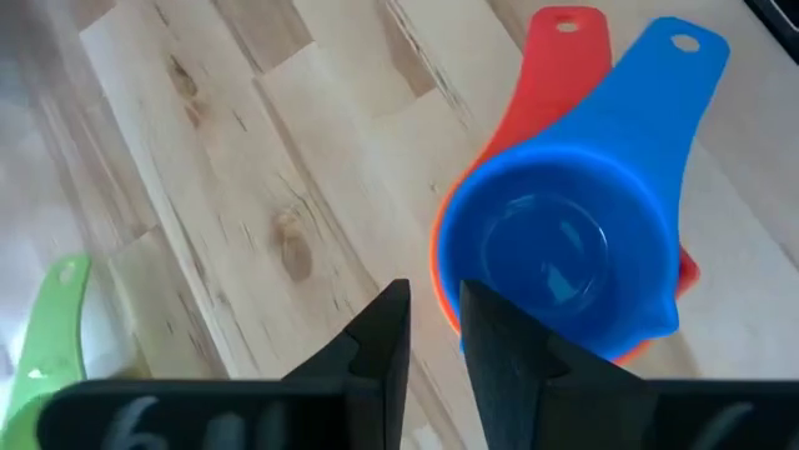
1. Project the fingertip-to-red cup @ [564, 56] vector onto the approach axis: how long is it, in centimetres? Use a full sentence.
In the gripper's forward direction, the gap from the tips to the red cup @ [564, 56] measures 6.6cm.
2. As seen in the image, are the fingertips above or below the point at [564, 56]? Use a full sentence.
In the image, the fingertips are below the point at [564, 56].
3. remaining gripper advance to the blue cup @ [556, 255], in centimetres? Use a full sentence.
Counting only the direction the gripper points, the blue cup @ [556, 255] is ahead of the jaw tips by 3.9cm.
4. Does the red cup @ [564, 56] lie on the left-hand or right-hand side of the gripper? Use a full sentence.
Compared with the jaws, the red cup @ [564, 56] is off to the right.
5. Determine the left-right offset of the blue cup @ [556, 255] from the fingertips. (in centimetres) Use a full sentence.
The off-center distance of the blue cup @ [556, 255] from the gripper centerline is 4.6cm right.
